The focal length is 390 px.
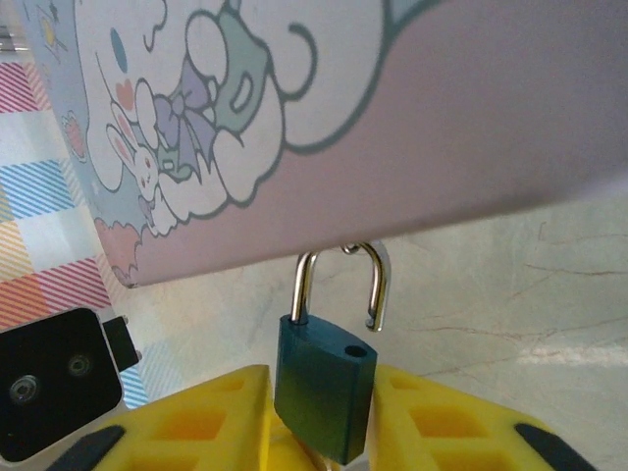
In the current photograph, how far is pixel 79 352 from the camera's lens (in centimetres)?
14.3

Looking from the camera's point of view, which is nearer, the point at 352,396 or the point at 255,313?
the point at 352,396

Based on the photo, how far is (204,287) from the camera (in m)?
0.276

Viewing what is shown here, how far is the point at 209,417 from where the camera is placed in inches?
2.70

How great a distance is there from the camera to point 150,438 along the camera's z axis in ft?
0.197

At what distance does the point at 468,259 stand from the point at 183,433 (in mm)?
87

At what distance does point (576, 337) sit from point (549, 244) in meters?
0.025

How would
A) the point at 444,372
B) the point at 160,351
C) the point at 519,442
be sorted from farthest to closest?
the point at 160,351, the point at 444,372, the point at 519,442

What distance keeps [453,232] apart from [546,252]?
0.082 feet

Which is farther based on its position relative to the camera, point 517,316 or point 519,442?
point 517,316

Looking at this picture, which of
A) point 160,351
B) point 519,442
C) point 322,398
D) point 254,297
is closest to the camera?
point 519,442

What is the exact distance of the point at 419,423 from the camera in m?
0.069

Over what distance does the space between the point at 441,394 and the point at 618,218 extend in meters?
0.055

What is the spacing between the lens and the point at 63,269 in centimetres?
61.6

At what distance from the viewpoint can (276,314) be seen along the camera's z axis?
20.8 cm

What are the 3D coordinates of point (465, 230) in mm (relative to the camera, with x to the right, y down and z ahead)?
(45, -2, 111)

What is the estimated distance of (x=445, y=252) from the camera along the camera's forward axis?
0.386ft

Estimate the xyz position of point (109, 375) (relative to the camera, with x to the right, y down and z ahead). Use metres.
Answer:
(-0.078, 0.054, 0.148)

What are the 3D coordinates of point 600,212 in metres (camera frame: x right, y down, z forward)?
(0.065, -0.005, 0.085)

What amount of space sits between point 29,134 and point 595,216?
2.554ft

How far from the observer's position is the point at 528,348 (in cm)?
10.7

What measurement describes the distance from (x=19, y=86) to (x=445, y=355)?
79.6 centimetres
